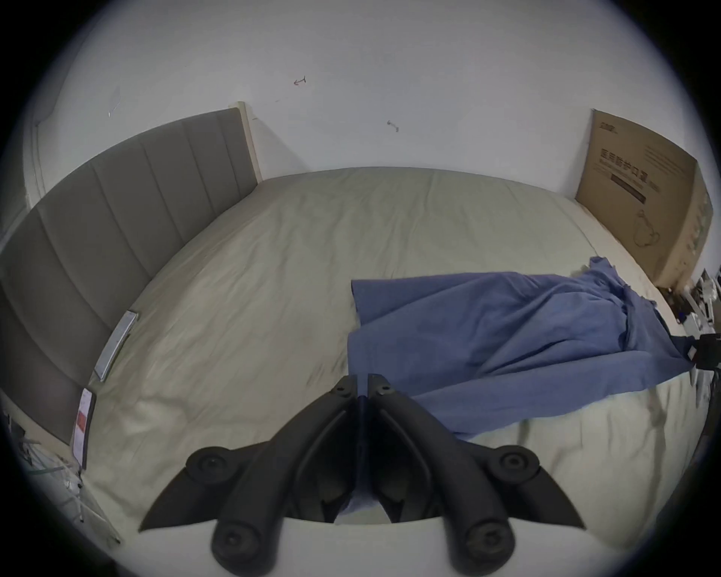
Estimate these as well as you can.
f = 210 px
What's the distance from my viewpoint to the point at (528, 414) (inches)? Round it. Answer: 5 in
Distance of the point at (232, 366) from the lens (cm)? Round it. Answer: 21 cm
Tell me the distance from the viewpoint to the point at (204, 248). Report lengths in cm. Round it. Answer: 41 cm
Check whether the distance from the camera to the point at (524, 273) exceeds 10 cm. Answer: Yep
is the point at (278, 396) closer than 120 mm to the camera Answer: Nope
